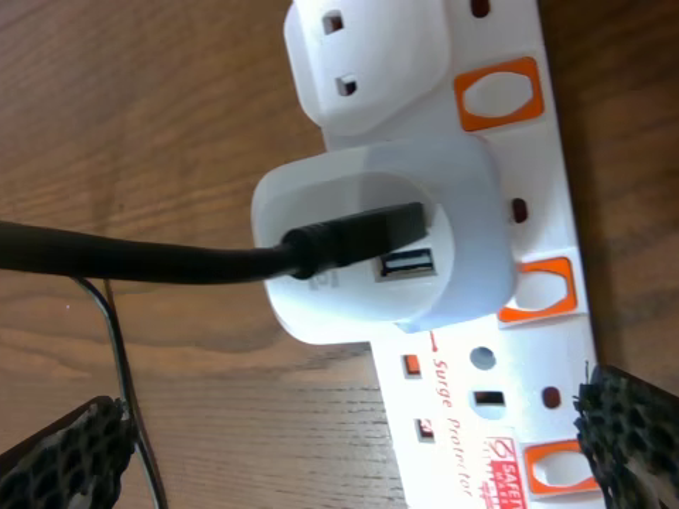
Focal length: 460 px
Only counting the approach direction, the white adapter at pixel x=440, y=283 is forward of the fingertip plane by 21 mm.
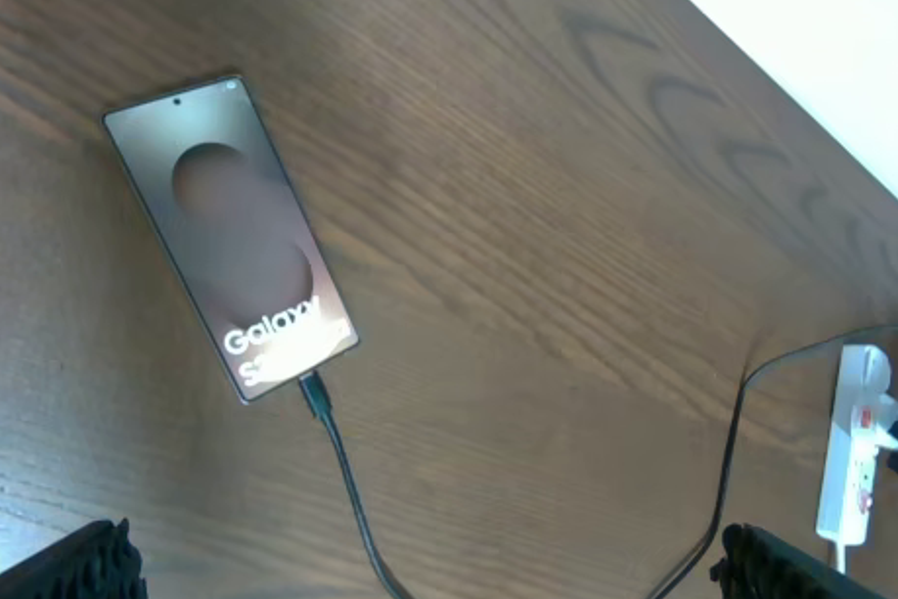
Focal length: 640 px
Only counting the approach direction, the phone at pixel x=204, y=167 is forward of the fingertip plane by 267 mm.
